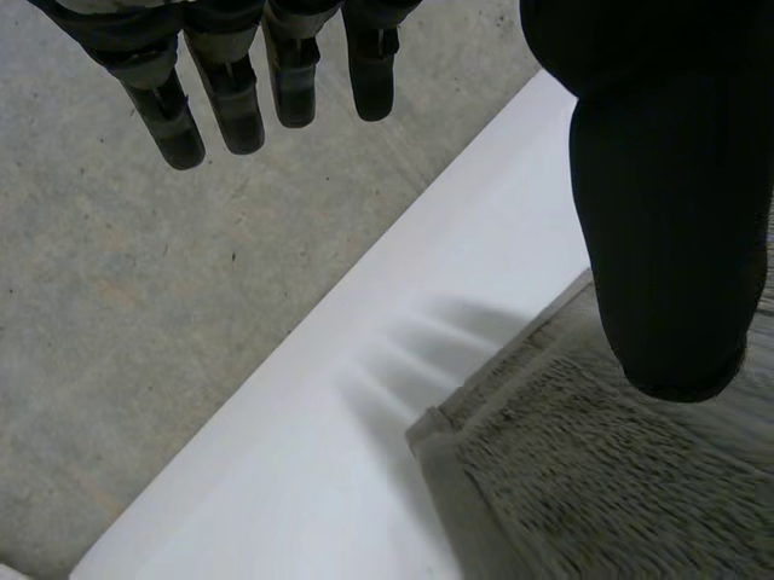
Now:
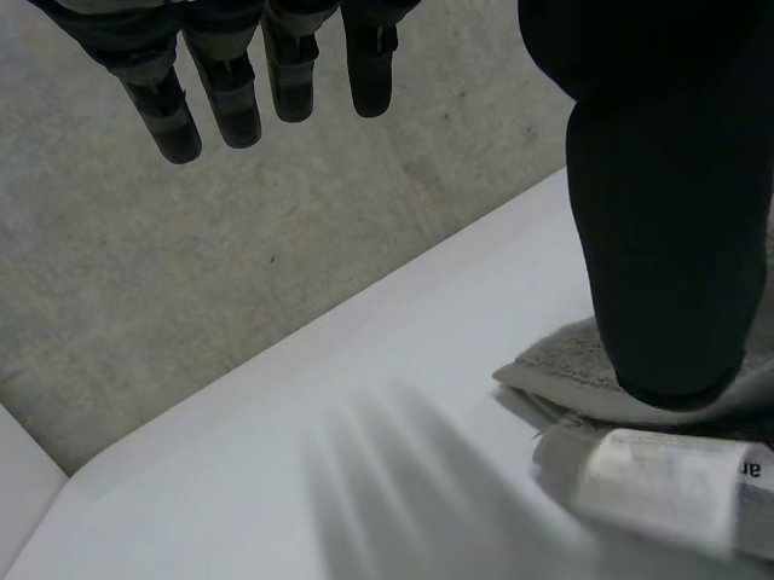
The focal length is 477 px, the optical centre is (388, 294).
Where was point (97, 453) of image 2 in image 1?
[87, 551]
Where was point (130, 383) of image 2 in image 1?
[102, 455]
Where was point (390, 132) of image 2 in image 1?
[334, 60]
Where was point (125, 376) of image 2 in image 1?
[93, 448]
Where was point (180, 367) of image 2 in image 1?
[160, 418]
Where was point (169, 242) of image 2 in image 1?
[97, 268]
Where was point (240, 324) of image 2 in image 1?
[217, 346]
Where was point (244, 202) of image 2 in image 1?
[178, 193]
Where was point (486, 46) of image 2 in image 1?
out of view
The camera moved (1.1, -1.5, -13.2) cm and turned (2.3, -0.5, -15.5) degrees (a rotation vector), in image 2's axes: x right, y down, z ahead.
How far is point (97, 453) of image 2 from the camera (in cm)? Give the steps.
Match in image 1: (87, 551)
Lens distortion: small
With the camera's turn undone = (87, 551) rotated by (-2.3, 0.5, 15.5) degrees = (26, 483)
Parallax in x = 26 - 97 = -71 px
Pixels from centre = 26 - 388 = -362 px
Depth = (focal length × move right - pixels from centre × move ahead) / parallax = (477 × 1.1 - (-362) × (-13.2)) / (-71) = (524.7 - 4778.4) / (-71) = -4253.7 / (-71) = 59.9 cm
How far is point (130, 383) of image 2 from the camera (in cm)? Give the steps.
Match in image 1: (102, 455)
Lens distortion: small
With the camera's turn undone = (102, 455) rotated by (-2.3, 0.5, 15.5) degrees = (69, 393)
Parallax in x = 69 - 130 = -61 px
Pixels from centre = 69 - 388 = -319 px
Depth = (focal length × move right - pixels from centre × move ahead) / parallax = (477 × 1.1 - (-319) × (-13.2)) / (-61) = (524.7 - 4210.8) / (-61) = -3686.1 / (-61) = 60.4 cm
